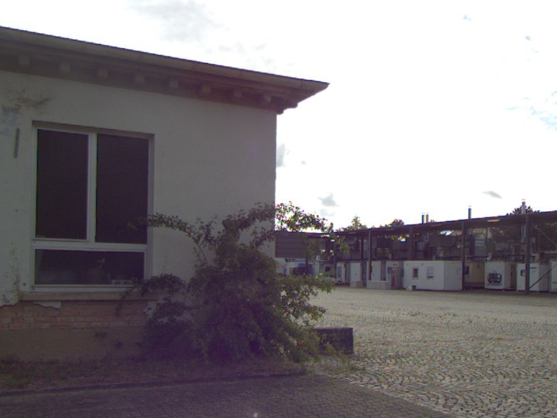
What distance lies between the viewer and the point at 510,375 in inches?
320

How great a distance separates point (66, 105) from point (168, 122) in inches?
55.9

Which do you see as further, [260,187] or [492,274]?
[492,274]

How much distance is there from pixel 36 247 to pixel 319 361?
4.44 m

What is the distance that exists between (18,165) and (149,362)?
3.05 meters

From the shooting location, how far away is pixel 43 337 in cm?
791

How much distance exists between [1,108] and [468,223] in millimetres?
61846

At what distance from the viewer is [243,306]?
7939 millimetres

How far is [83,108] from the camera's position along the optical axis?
8.39 metres

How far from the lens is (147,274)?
336 inches

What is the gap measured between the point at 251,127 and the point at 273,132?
42cm

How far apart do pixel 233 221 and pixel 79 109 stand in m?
2.56

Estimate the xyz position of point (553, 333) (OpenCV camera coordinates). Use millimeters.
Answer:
(6710, 2942, 14628)

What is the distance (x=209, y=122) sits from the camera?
9223mm

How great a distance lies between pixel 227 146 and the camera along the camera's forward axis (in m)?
9.36

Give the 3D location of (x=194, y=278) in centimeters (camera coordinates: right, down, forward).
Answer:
(-103, 82, 730)

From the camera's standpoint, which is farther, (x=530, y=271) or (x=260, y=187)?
(x=530, y=271)

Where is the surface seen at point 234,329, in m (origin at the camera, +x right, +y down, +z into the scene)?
(-0.58, 1.54, 7.86)

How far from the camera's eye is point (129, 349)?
8418mm

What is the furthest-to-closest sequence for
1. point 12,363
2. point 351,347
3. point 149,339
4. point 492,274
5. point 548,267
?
point 492,274, point 548,267, point 351,347, point 149,339, point 12,363

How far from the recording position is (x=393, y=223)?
251 ft

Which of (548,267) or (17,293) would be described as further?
(548,267)

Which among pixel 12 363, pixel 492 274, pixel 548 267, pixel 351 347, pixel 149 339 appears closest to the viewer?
pixel 12 363
